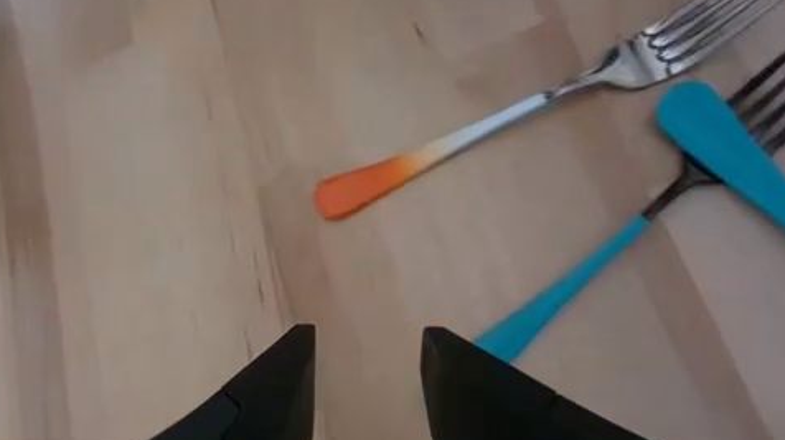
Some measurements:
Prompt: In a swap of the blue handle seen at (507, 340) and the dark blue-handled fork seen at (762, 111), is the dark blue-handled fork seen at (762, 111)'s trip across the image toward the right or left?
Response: left

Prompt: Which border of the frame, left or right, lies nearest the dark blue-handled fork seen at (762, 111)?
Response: right

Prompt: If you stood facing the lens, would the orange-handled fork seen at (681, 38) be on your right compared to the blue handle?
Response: no

